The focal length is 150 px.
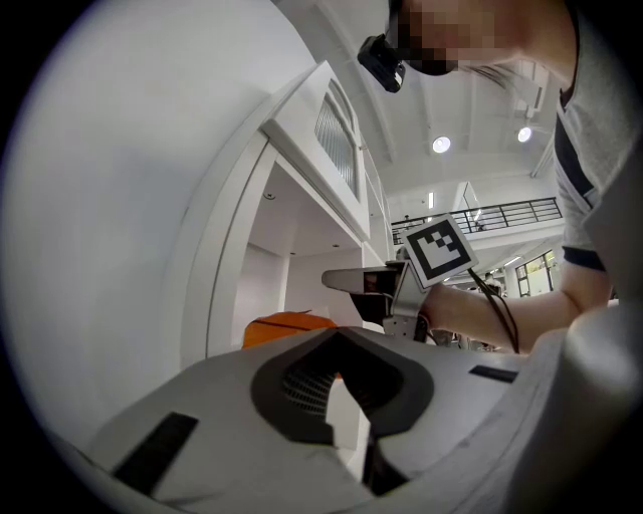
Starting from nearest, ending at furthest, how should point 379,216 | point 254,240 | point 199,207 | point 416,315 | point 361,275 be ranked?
point 199,207 → point 416,315 → point 361,275 → point 254,240 → point 379,216

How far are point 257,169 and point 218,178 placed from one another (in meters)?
0.038

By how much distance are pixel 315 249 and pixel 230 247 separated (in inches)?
11.23

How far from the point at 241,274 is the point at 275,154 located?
27.8cm

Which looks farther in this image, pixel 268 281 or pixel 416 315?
pixel 268 281

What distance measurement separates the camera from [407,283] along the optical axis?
145 millimetres

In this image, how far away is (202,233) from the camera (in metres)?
0.077

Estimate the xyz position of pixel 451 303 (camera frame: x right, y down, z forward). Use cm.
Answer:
(14.7, 5.7, 14.4)

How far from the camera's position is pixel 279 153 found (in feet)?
0.463

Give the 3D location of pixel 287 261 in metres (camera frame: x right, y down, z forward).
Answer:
(-0.113, 0.017, 0.431)

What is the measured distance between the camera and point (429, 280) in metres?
0.128

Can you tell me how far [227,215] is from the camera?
9.2 cm

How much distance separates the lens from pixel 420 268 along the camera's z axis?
13.5cm

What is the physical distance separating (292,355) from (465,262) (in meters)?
0.169

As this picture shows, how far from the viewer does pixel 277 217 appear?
251 mm

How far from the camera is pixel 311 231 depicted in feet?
0.988

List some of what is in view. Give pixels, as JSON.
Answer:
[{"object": "pack", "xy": [286, 323]}]

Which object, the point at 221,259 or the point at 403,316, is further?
the point at 403,316
